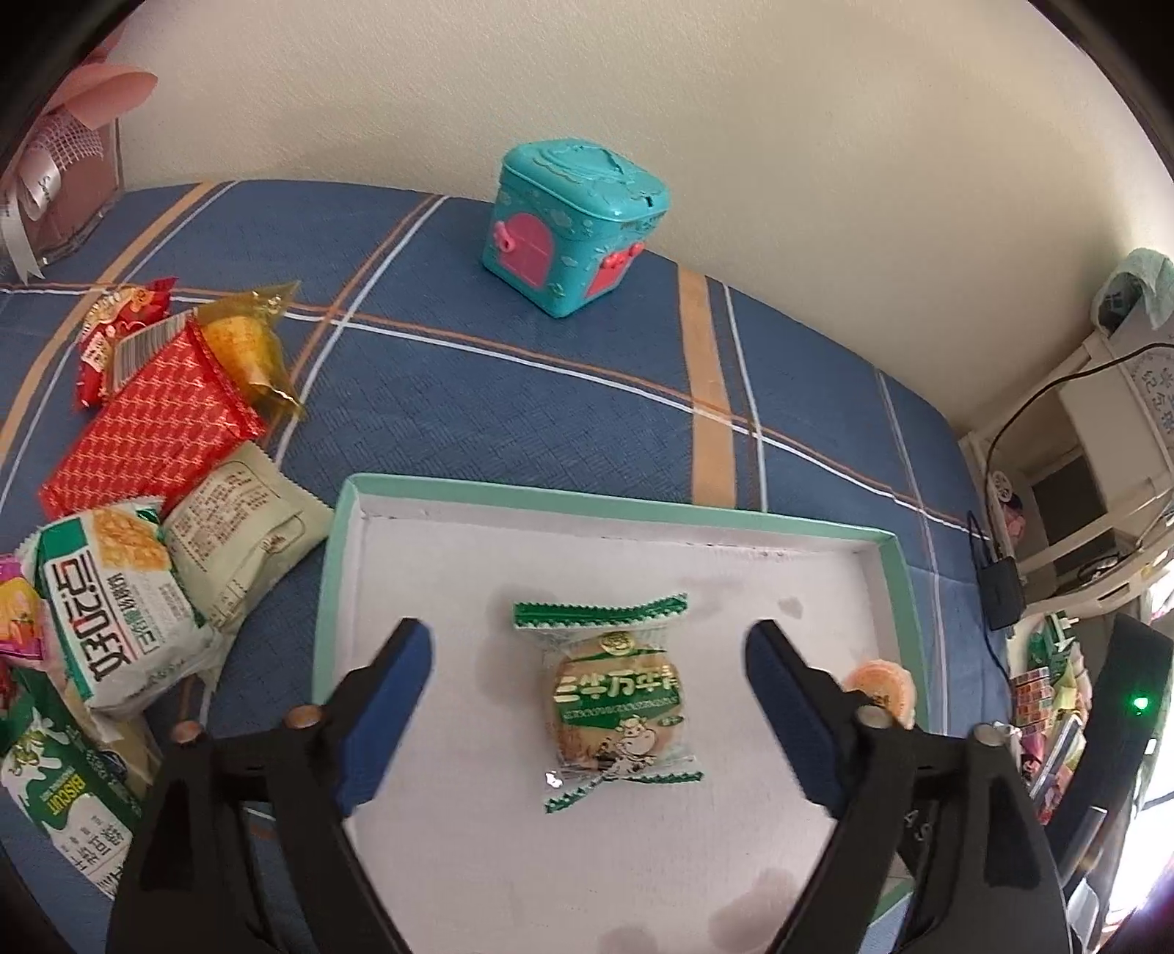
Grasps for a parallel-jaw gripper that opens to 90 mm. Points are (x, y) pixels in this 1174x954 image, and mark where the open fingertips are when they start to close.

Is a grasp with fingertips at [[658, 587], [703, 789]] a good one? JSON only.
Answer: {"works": true}

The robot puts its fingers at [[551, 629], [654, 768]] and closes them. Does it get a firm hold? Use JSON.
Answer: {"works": false, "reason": "too_narrow"}

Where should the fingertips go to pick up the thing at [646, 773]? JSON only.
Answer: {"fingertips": [[488, 723], [701, 687]]}

